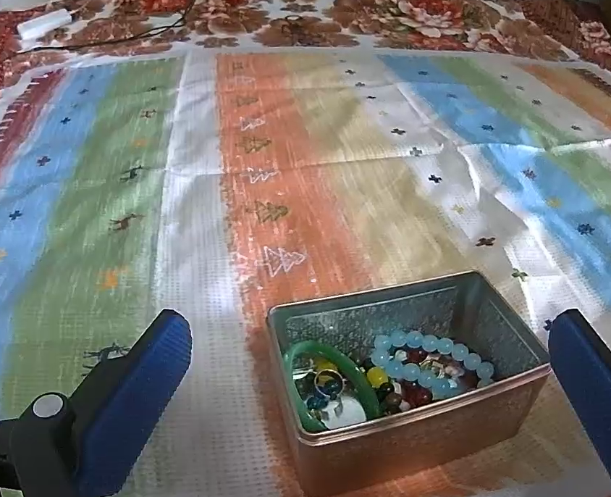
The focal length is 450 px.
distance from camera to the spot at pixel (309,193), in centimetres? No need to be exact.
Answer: 46cm or so.
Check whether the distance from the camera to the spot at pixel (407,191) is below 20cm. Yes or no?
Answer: no
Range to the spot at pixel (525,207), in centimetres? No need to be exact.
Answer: The camera is 44cm from the spot at pixel (525,207).
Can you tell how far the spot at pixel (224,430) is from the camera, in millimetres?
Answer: I'd estimate 256mm.
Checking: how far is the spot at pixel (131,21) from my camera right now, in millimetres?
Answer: Roughly 882mm from the viewpoint.
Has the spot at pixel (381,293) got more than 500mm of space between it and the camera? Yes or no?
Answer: no
